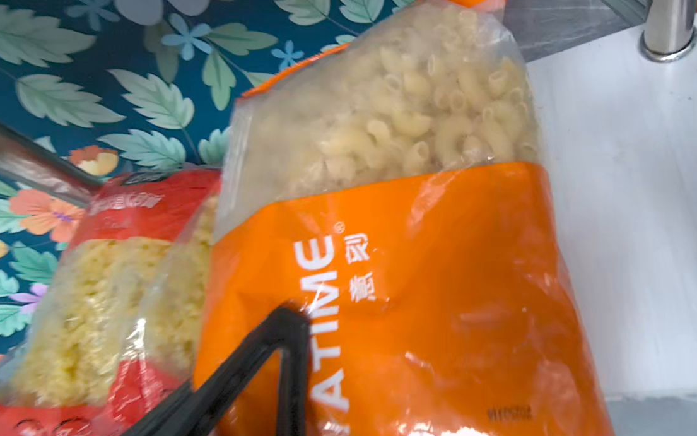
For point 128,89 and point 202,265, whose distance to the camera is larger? Point 128,89
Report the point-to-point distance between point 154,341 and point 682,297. Around 0.281 metres
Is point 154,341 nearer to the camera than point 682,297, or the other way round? Point 682,297
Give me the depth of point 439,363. Around 0.151 metres
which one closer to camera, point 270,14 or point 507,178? Point 507,178
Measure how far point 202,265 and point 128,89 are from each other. Around 0.238 metres
